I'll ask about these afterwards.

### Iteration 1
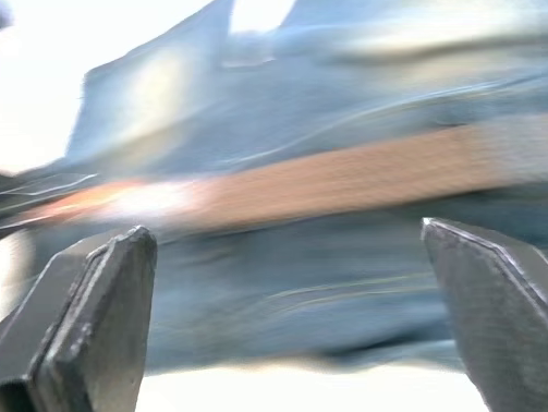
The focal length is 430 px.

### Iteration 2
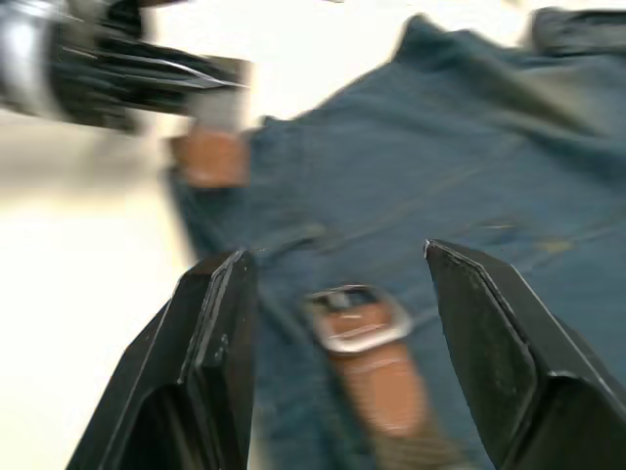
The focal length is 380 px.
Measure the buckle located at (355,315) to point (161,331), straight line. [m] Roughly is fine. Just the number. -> 0.13
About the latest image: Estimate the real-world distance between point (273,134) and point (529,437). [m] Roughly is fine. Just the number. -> 0.28
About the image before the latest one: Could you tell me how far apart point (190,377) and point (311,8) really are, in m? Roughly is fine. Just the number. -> 0.26
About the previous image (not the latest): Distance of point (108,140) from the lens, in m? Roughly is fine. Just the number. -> 0.38
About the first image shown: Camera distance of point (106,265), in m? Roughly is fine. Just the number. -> 0.07
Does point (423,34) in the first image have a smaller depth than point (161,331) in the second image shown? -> no
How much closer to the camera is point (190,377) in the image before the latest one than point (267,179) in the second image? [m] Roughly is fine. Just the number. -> 0.04
